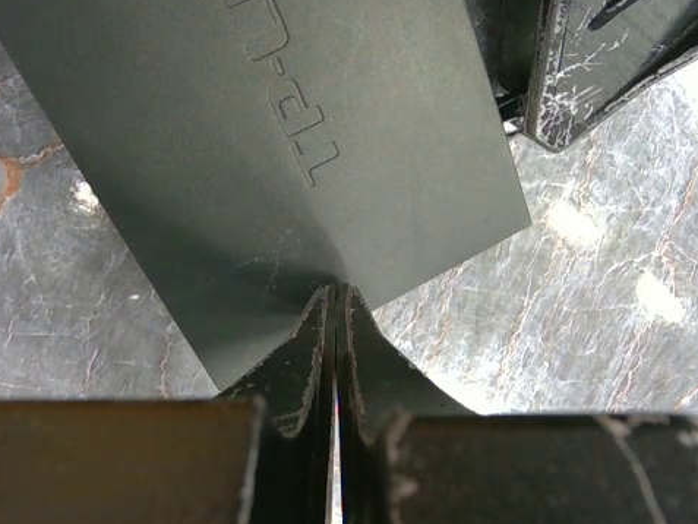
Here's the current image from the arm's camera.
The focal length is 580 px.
(1) What's the depth of the spot at (531, 150) in this frame?
1. 18.6 cm
2. 10.1 cm
Solution: 1
(2) Judge whether the spot at (360, 375) lies more than 3.9 cm away from the camera.
1. Yes
2. No
Solution: 1
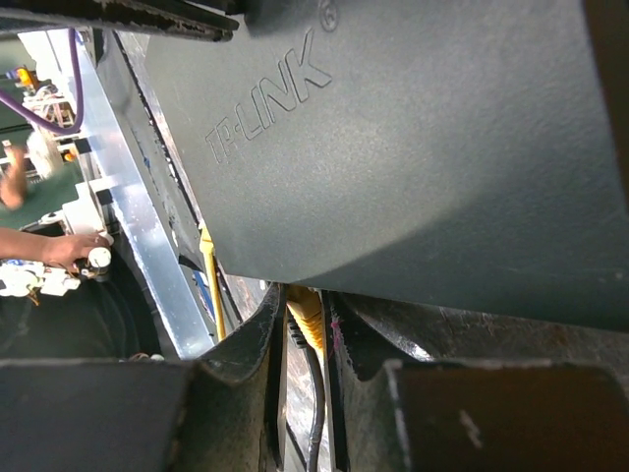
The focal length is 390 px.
(3) What's the depth of the spot at (114, 176) in this frame?
1. 58.4 cm
2. 28.1 cm
3. 121.4 cm
4. 13.5 cm
Solution: 1
(4) Judge whether the spot at (86, 387) lies more than 2.1 cm away from the camera.
1. No
2. Yes
Solution: 2
